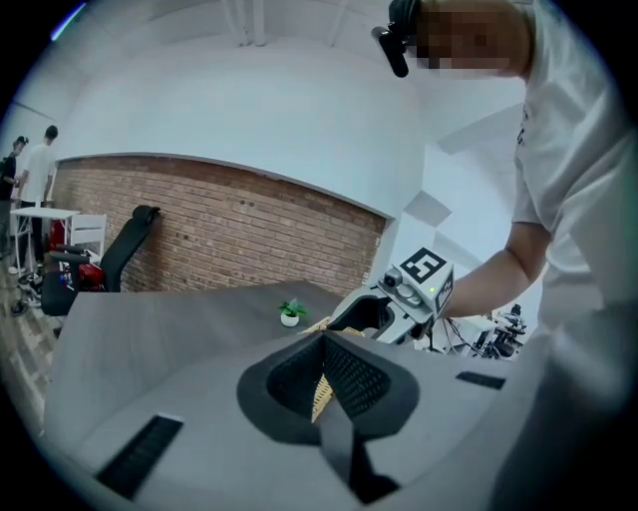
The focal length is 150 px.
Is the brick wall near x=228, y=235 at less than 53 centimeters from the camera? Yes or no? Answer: No
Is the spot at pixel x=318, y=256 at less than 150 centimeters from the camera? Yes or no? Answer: Yes
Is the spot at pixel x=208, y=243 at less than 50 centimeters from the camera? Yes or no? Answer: No
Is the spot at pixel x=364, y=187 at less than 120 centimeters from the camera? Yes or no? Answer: Yes
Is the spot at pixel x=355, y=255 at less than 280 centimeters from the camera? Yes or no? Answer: Yes
